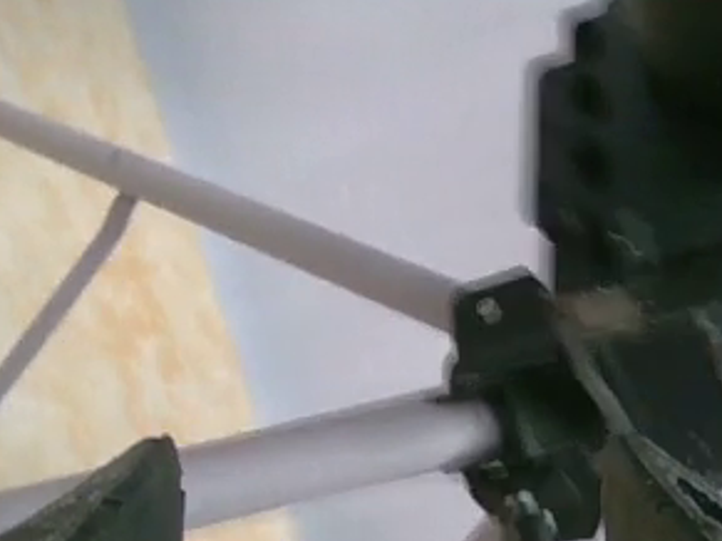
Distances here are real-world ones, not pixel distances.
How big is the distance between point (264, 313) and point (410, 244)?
10.7 centimetres

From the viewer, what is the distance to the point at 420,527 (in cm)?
69.7

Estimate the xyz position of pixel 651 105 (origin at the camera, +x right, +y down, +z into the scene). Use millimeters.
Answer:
(48, -27, 175)

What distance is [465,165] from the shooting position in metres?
0.654

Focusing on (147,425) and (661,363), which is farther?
(147,425)

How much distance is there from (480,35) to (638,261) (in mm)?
500

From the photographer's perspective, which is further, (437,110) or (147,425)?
(437,110)

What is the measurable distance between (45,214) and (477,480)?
0.361m

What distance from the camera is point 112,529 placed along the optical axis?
0.369 ft

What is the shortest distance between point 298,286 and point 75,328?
19.8 centimetres

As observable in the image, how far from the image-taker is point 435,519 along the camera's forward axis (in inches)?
27.31

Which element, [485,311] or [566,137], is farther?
[485,311]

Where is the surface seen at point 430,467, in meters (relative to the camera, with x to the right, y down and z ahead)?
(0.014, 0.039, 0.208)

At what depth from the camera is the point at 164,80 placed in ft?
2.219

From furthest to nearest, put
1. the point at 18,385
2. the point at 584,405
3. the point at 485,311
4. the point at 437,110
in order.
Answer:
the point at 437,110 > the point at 18,385 > the point at 485,311 > the point at 584,405

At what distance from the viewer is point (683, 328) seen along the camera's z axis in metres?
0.179

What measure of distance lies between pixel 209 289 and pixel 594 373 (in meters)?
0.488

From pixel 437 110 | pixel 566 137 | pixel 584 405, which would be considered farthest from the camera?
pixel 437 110

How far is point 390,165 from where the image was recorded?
66.5 cm

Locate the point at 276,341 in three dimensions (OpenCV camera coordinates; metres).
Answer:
(-0.054, 0.046, 0.700)

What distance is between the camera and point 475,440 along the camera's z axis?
207 millimetres

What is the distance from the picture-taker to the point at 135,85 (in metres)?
0.637

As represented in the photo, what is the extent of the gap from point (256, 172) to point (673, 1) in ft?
1.795
